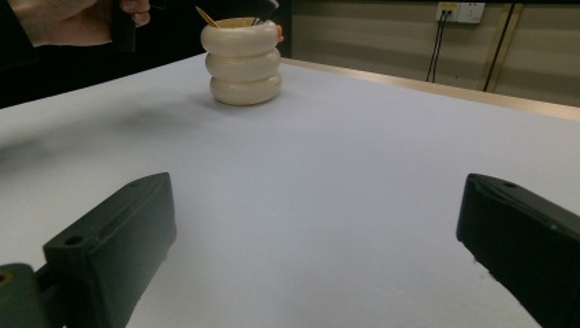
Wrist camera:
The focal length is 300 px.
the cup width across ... 9.5 cm
